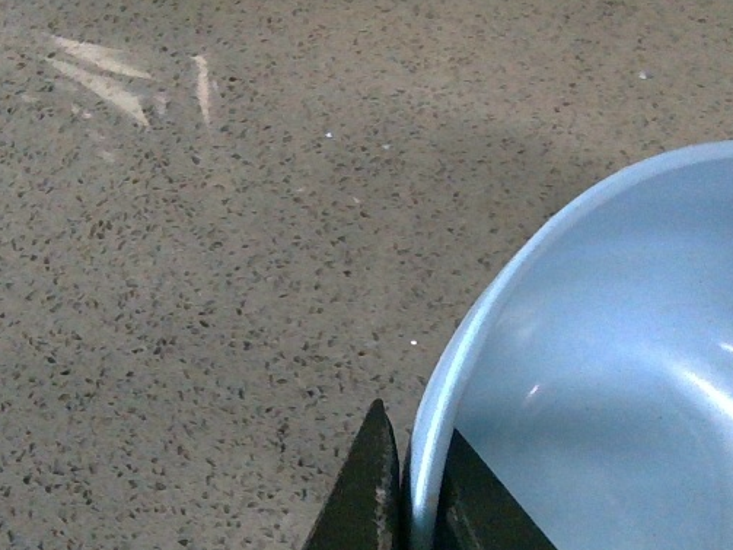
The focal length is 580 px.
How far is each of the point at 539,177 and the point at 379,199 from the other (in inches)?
2.30

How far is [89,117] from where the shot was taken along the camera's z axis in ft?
0.67

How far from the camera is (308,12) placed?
0.23m

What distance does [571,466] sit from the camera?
12.8 centimetres

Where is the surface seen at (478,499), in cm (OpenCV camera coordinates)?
(1.4, 2.9, 7.3)

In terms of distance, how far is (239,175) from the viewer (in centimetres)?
19.9

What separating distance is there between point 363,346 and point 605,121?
5.05 inches

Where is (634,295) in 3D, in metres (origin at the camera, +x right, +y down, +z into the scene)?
(0.058, 0.005, 0.129)

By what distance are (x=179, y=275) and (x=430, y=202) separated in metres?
0.09

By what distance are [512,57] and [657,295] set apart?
5.35 inches

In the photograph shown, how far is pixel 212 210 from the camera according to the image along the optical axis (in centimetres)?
19.3

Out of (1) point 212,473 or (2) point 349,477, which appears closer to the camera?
(2) point 349,477

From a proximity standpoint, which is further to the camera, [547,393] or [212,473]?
[212,473]

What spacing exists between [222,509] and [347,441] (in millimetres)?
40

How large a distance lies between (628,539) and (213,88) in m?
0.19

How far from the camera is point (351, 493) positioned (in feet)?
0.25

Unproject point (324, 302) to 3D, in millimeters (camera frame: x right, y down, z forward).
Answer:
(-14, 9, 184)

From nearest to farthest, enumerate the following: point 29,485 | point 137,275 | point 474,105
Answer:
1. point 29,485
2. point 137,275
3. point 474,105

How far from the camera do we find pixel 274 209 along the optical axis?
0.20m

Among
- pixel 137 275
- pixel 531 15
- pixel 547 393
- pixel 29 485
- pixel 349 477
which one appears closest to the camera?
pixel 349 477

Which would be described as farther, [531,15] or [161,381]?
[531,15]

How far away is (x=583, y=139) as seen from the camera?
219 mm

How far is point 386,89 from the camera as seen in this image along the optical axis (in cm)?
22.0
